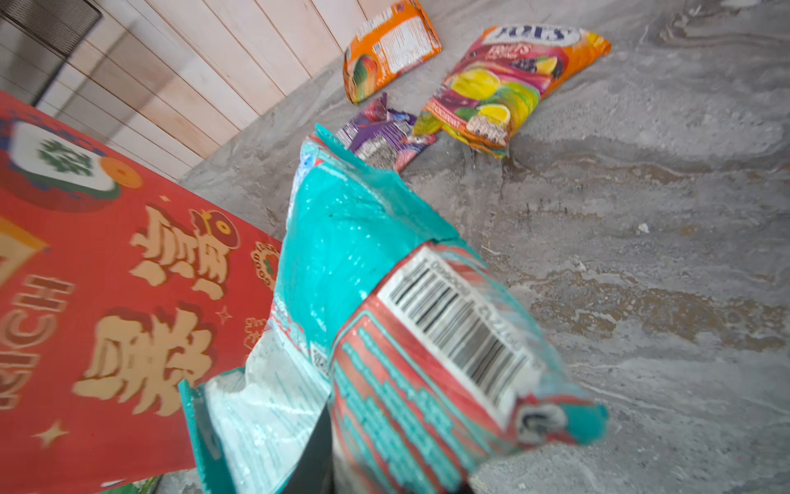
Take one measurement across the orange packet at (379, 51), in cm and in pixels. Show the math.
Real span ≈ 14.3 cm
Opposite edges: (343, 74), (429, 20)
Span in pixels = √((429 - 343)² + (74 - 20)²) = 102 px
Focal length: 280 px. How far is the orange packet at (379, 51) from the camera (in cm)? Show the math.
Distance from the camera = focal length × real span / span in pixels = 280 × 14.3 / 102 = 39.3 cm
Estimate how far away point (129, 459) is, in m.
0.152
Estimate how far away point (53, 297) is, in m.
0.146
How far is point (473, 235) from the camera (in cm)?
25.5
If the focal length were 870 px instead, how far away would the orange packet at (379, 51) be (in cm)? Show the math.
Distance from the camera = focal length × real span / span in pixels = 870 × 14.3 / 102 = 122.0 cm
